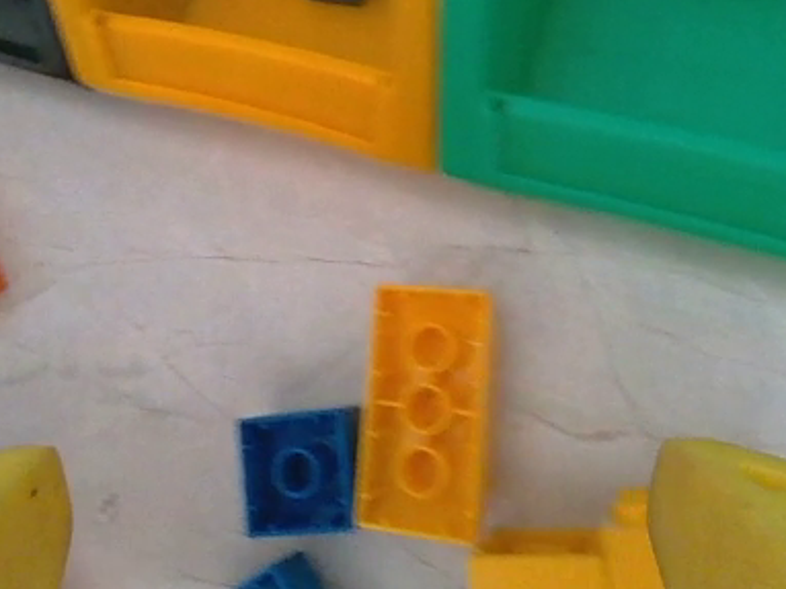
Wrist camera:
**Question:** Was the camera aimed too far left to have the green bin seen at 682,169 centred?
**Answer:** yes

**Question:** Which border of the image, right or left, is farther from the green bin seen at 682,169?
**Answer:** left

